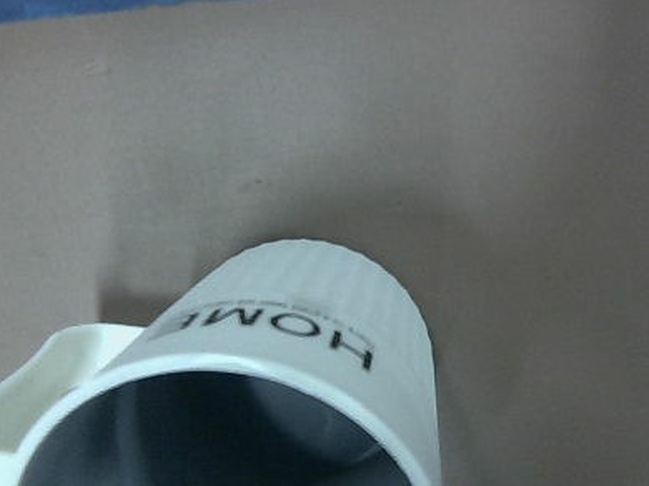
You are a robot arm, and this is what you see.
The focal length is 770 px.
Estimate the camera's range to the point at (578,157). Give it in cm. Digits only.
20.8

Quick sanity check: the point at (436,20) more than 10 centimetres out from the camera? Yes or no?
Yes

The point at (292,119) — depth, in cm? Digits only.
21.6

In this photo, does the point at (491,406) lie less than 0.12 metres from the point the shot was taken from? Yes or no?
No

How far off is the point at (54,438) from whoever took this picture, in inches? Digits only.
5.9

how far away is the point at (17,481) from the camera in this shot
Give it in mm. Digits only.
144

